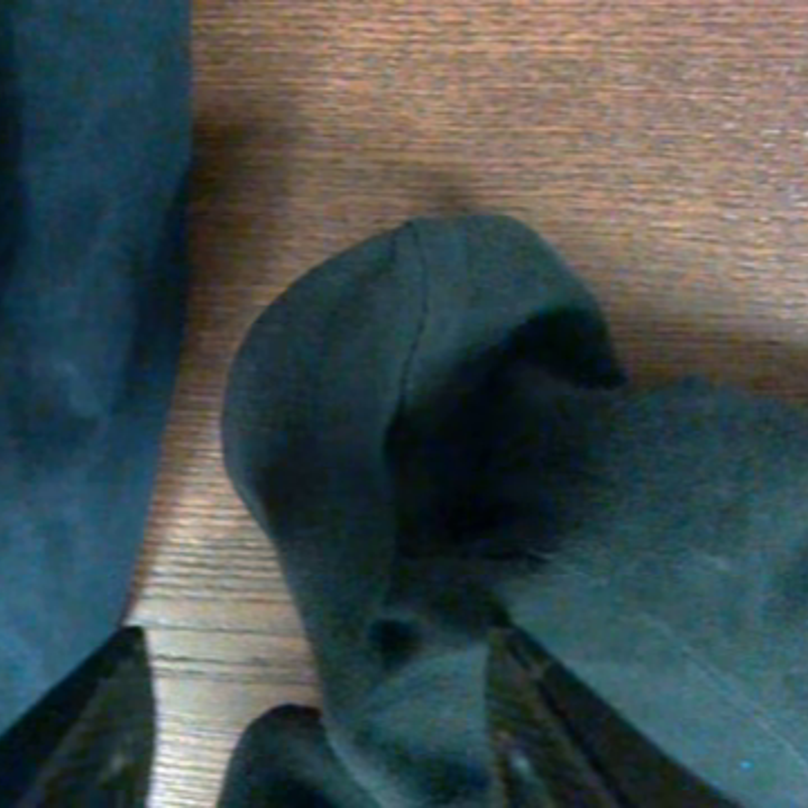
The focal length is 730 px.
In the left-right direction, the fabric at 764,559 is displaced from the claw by 87 mm right.
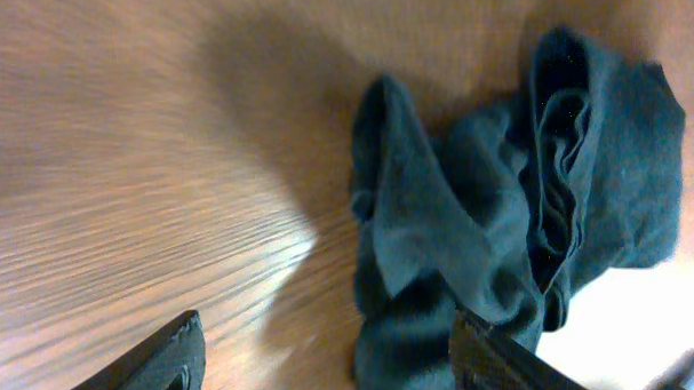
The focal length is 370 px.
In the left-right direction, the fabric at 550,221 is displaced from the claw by 120 mm right.
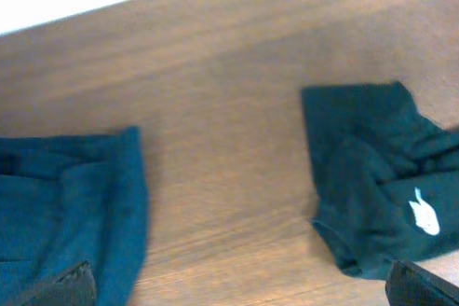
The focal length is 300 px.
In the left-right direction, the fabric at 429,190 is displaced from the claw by 197 mm right.
